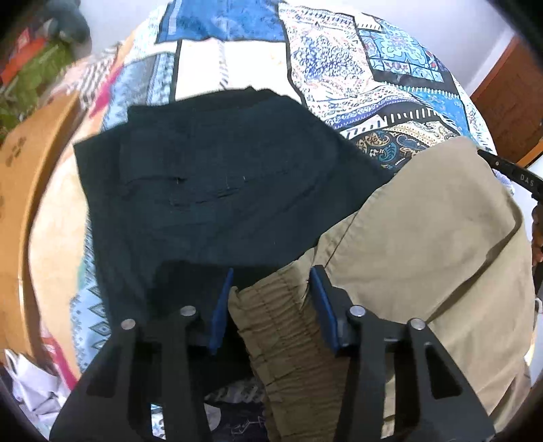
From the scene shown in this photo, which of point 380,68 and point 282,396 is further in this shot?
point 380,68

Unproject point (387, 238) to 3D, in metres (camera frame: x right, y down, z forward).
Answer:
(0.068, 0.011, 0.110)

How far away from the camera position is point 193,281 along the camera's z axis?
12.6 cm

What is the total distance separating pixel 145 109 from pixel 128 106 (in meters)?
0.027

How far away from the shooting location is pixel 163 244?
0.431 feet

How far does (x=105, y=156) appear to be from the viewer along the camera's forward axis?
0.140m

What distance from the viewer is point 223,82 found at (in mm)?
220

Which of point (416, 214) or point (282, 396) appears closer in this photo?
point (282, 396)

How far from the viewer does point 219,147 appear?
173 millimetres

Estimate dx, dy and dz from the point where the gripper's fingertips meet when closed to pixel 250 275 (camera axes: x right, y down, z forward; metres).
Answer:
(-0.015, 0.002, 0.003)

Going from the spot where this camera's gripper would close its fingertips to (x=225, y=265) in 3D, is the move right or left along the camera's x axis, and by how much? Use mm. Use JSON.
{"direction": "left", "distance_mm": 31}

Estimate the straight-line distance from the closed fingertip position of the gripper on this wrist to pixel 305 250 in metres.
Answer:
0.029

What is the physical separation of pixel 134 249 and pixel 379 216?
0.168 meters

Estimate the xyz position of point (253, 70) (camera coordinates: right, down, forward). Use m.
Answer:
(-0.027, -0.204, 0.233)

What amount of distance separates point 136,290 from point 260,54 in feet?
1.050

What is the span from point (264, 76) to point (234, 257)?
0.244 m

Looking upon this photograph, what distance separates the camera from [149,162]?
0.149 meters

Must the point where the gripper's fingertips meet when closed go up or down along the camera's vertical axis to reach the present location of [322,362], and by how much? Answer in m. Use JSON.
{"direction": "down", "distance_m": 0.040}

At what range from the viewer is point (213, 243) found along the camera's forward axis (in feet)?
0.459

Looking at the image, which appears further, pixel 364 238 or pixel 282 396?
pixel 364 238

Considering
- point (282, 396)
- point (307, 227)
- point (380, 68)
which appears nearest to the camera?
point (282, 396)

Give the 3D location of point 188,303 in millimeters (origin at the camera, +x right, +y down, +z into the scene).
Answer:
(-54, 54, 119)

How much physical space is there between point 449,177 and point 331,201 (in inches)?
3.73

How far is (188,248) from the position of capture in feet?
0.441

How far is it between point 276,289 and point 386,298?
63 millimetres

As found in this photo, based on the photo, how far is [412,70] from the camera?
0.270 meters

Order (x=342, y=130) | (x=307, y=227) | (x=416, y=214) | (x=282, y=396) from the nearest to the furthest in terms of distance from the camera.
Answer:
(x=282, y=396) < (x=416, y=214) < (x=307, y=227) < (x=342, y=130)
